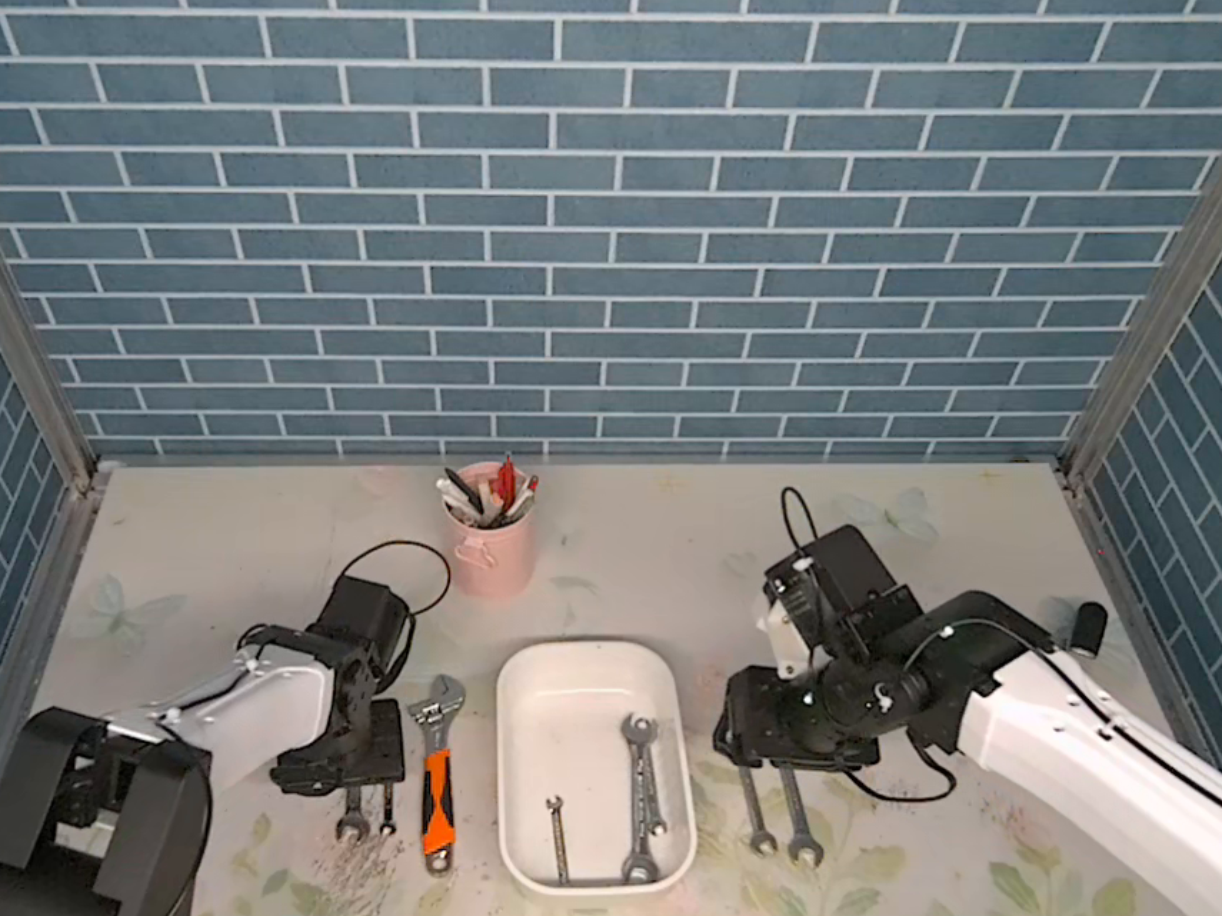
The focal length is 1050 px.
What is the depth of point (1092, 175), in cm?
99.7
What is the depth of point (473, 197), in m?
1.007
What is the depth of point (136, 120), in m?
0.947
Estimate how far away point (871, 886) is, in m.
0.912
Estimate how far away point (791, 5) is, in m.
0.872
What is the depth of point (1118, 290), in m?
1.097
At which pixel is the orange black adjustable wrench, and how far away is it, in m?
(446, 696), 1.019 m
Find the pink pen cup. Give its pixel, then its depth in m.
(482, 562), 1.040 m
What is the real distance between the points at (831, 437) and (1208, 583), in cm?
41.7
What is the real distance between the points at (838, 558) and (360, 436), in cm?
73.2
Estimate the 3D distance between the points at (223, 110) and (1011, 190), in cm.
73.8
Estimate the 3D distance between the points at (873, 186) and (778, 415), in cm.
29.5
